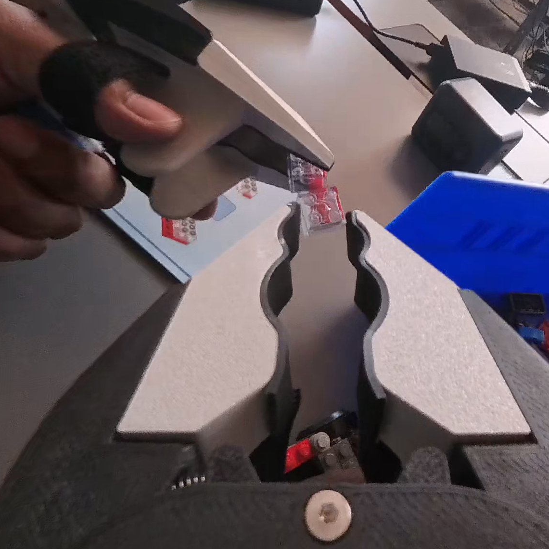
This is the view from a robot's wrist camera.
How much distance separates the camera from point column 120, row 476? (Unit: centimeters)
The depth is 6.4 cm.
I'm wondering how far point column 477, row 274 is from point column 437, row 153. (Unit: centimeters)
My estimate is 13.0 cm.
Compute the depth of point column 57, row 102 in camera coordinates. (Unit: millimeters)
Looks like 143 mm.
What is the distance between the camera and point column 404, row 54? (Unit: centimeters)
Approximately 40.9 cm.
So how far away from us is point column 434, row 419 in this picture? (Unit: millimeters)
The camera is 65 mm from point column 434, row 419.
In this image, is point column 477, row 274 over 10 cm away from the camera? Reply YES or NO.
YES
